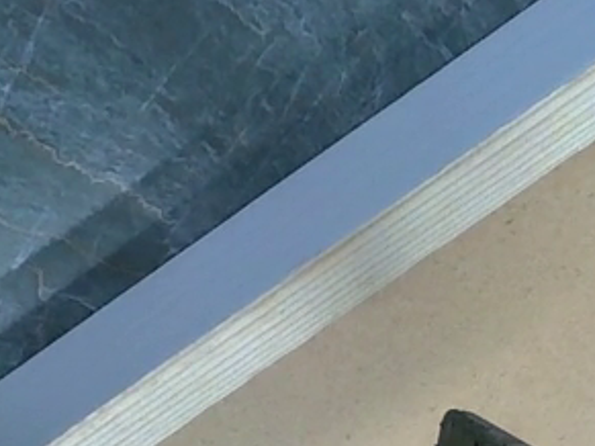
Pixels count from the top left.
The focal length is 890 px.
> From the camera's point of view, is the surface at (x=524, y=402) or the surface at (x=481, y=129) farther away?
the surface at (x=524, y=402)
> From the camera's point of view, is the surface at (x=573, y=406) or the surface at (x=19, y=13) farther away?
the surface at (x=573, y=406)
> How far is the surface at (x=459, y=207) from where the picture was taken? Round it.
16 cm
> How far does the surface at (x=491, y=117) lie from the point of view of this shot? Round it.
16 cm
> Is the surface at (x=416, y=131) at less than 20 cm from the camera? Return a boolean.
true
